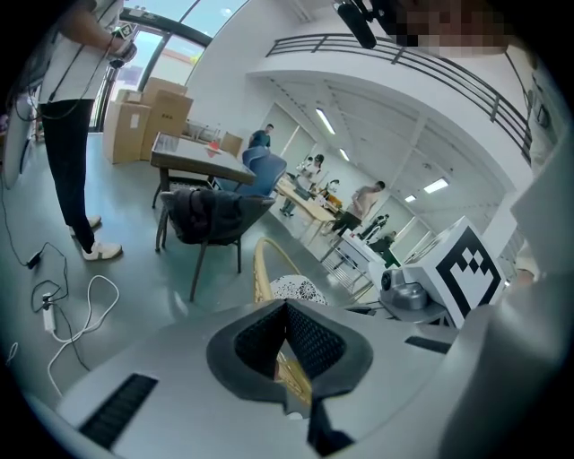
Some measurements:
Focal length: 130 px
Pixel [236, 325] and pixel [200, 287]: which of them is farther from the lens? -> Pixel [200, 287]
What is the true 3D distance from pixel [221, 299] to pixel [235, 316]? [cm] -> 96.6cm
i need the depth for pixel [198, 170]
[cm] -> 60.8cm
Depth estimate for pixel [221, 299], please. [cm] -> 82.7cm
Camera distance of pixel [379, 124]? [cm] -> 212.4cm
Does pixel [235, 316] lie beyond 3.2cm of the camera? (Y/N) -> Y
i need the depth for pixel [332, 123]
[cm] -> 342.1cm
